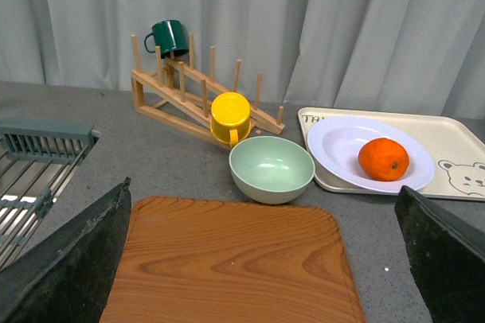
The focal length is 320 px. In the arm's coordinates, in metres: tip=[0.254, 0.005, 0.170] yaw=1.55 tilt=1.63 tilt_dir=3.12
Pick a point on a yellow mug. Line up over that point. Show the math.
Yellow mug: pixel (230, 126)
Where the gripper would land: below the image
Error right in the image ≈ -0.006 m
Error up in the image ≈ 0.400 m
Image right, in the arm's axes = (cos(yaw), sin(yaw)) = (cos(1.55), sin(1.55)) = (0.021, 1.000)
Image up, in the arm's axes = (-sin(yaw), cos(yaw)) = (-1.000, 0.021)
Move = error right × image right + error up × image up = -0.006 × (0.021, 1.000) + 0.400 × (-1.000, 0.021) = (-0.400, 0.002) m
Goal = tip + move = (0.254, 0.005) + (-0.400, 0.002) = (-0.146, 0.007) m
Length of the move = √((-0.400)² + 0.002²) = 0.400 m
Lined up before the move (within 0.02 m)? 0.400 ≥ 0.02, so no
